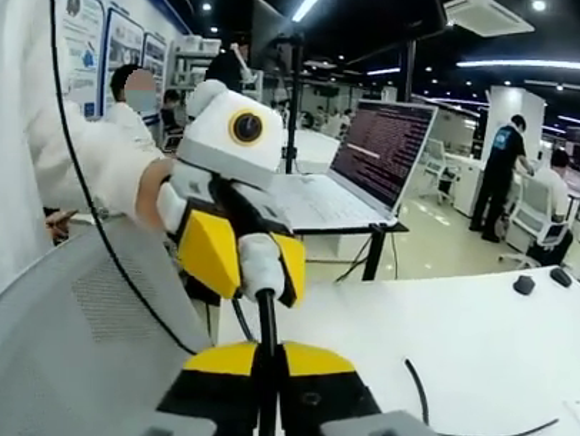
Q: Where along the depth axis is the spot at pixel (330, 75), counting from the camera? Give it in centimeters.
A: 480.4
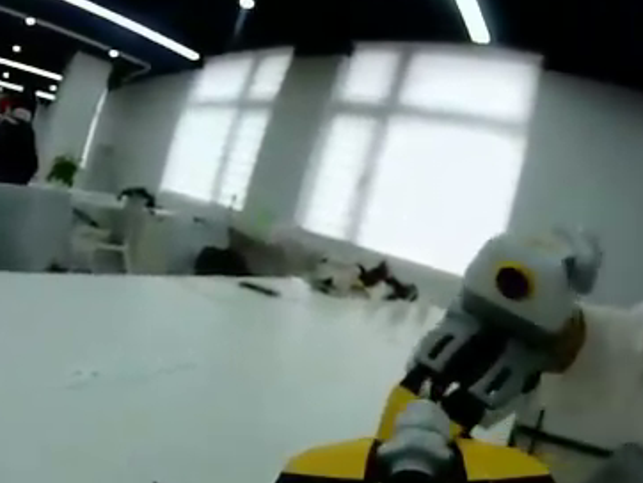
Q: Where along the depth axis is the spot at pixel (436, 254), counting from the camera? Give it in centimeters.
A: 239.6
